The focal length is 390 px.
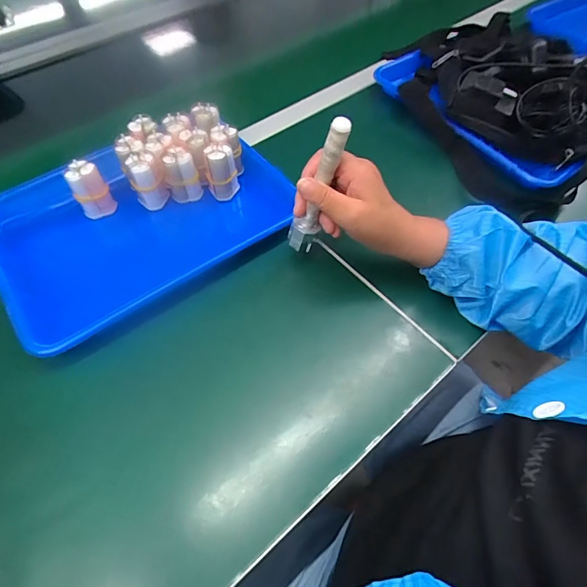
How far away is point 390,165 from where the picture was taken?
2.063 ft

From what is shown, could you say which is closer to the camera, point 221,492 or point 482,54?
point 221,492

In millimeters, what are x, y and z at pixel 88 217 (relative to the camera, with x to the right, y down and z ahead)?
(-255, -94, 483)

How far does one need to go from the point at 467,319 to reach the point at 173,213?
38.0 centimetres

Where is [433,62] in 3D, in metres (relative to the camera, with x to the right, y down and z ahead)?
(0.229, -0.378, 0.635)

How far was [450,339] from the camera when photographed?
404 millimetres

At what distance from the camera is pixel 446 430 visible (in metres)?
0.493

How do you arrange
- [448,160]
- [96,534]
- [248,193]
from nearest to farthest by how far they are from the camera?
[96,534], [248,193], [448,160]

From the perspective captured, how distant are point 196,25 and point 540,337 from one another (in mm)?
1917

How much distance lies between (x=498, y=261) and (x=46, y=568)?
1.724 feet

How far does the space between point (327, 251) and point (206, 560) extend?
416mm

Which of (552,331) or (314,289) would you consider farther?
(314,289)

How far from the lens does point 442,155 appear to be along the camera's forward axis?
57.8cm

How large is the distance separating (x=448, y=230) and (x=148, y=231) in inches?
14.46

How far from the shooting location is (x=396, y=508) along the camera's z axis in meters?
0.341

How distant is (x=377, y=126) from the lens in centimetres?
61.4

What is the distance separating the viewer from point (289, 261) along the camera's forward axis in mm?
455

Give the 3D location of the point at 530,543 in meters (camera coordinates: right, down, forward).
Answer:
(0.122, 0.129, 0.200)

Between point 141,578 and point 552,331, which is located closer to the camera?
point 552,331

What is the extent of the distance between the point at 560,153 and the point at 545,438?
0.441 metres

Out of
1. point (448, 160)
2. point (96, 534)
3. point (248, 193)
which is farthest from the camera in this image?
point (448, 160)

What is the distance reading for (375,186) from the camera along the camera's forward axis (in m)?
0.354

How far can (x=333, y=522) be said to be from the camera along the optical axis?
1.504ft
